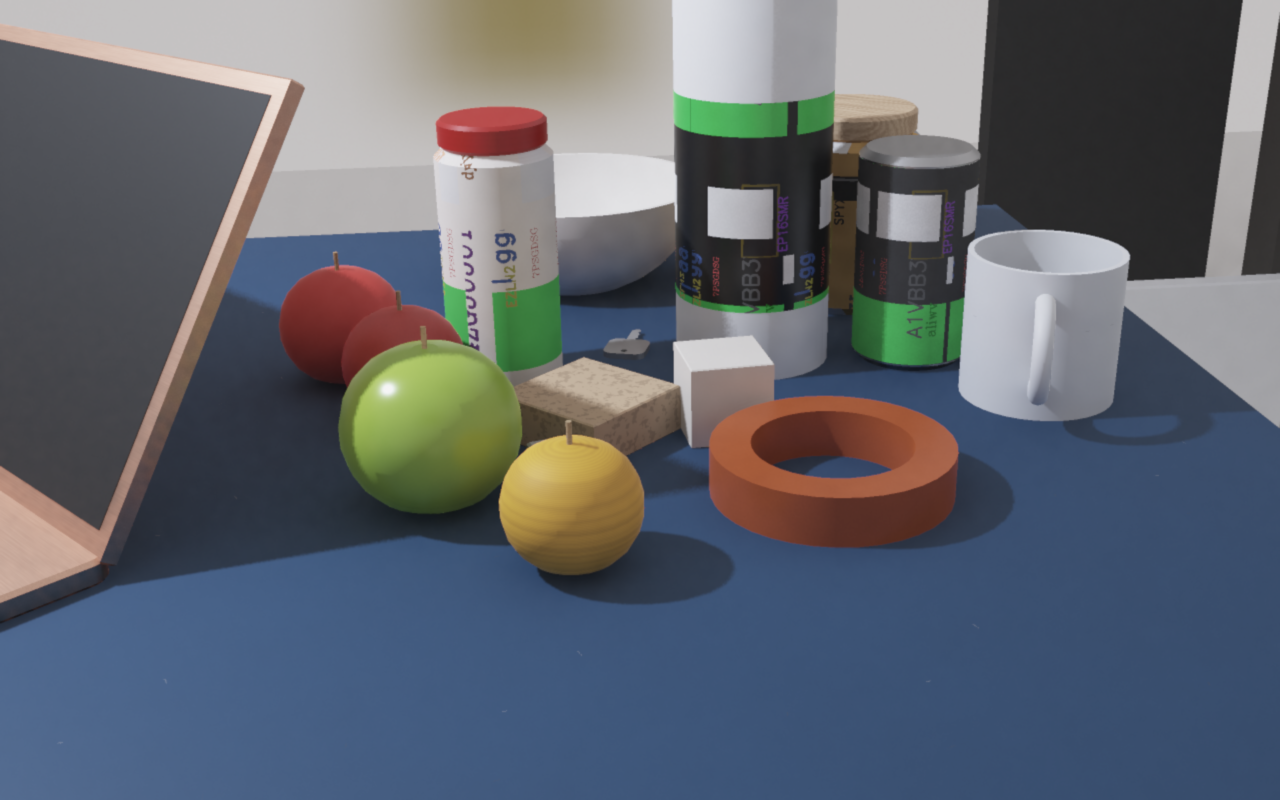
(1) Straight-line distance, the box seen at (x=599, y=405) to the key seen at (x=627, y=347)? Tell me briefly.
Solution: It comes to 14.1 centimetres.
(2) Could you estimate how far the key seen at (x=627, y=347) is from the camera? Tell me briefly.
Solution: Its depth is about 84.2 centimetres.
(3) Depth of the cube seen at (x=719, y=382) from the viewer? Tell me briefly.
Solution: 70.4 centimetres or so.
